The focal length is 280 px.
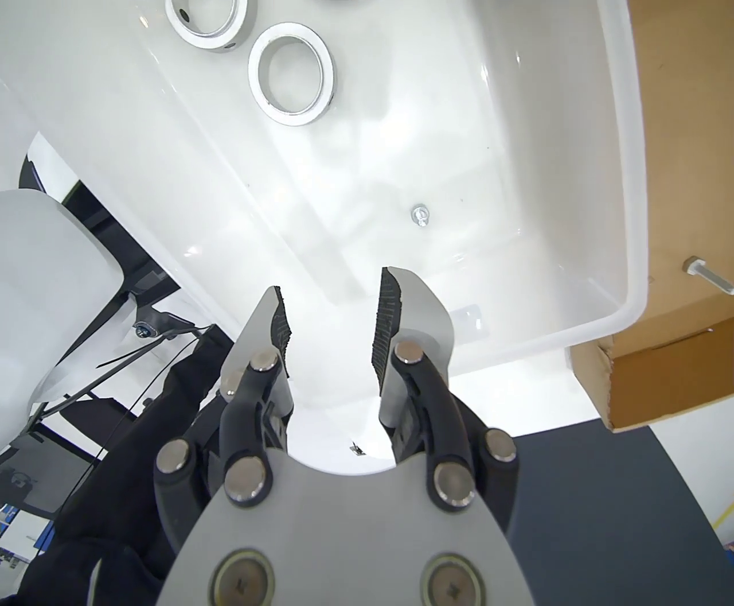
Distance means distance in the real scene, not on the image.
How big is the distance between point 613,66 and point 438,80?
0.328 ft

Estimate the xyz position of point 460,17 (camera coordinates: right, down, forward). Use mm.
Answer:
(58, -145, 135)

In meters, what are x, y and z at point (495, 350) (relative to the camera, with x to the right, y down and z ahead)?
(0.077, 0.031, 0.147)

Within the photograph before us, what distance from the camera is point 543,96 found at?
0.123 metres

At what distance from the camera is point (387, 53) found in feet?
0.485

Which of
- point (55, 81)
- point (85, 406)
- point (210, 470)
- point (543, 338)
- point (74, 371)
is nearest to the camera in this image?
point (210, 470)

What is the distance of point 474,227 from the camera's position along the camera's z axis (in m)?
0.199

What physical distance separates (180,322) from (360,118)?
0.777 meters

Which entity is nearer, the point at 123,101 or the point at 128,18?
the point at 128,18

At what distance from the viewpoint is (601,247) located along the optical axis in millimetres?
124

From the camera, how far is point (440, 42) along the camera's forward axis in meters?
0.142

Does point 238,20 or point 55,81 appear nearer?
point 238,20

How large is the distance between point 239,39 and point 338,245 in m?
0.137

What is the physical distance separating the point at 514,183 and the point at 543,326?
97 mm

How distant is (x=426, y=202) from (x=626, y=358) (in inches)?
9.99

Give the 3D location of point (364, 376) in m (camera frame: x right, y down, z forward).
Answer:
(0.008, 0.057, 0.191)

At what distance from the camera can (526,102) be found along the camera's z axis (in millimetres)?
144

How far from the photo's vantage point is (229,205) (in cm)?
21.1

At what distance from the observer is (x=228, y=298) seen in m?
0.262

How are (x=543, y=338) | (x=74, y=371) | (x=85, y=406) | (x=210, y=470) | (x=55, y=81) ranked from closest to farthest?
(x=210, y=470), (x=543, y=338), (x=55, y=81), (x=74, y=371), (x=85, y=406)

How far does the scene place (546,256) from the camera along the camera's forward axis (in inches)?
7.38

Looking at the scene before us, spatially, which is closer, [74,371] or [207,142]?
[207,142]

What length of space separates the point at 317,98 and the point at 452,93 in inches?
3.08
